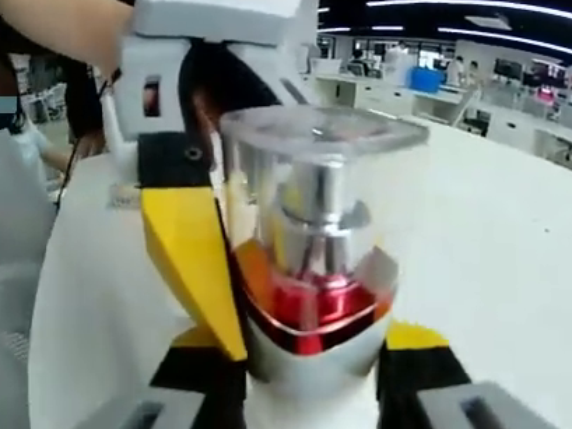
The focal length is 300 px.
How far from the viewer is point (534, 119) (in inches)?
77.14

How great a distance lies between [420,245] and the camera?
0.302m

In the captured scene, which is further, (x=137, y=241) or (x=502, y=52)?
(x=502, y=52)

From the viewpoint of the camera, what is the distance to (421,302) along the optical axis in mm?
226

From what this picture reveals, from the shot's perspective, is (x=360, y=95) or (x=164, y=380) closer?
(x=164, y=380)

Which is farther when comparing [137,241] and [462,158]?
[462,158]

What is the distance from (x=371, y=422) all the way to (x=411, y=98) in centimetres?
272.3

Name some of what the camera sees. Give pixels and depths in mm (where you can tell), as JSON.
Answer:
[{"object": "table", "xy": [554, 264], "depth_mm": 242}, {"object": "bottle", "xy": [315, 208]}]

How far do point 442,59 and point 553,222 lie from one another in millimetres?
5743

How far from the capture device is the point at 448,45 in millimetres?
4353

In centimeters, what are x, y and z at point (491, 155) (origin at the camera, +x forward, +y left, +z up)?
(64.1, -55.3, 15.1)

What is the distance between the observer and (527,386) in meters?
0.130

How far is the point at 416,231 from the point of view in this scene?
12.88 inches

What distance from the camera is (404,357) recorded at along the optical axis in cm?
7.8

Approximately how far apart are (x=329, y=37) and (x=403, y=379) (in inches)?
247.53

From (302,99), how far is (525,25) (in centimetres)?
640.9

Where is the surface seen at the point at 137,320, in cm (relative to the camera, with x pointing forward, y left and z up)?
(20.7, 12.2, -8.8)

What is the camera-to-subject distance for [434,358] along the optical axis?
0.073 metres
